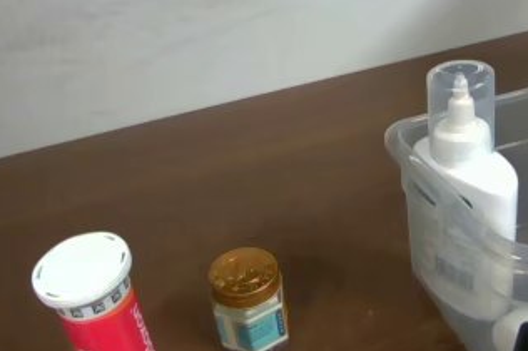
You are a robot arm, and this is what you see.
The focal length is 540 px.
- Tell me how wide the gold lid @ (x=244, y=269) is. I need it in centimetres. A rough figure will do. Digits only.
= 4
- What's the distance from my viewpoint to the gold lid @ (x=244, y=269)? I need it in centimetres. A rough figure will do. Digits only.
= 30
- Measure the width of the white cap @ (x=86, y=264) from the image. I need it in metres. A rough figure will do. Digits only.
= 0.03
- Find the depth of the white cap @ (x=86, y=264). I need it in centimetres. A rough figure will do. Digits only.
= 18
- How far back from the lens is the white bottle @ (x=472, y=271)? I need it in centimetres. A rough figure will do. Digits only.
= 27
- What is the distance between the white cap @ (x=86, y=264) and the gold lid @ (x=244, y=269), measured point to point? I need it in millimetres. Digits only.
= 128
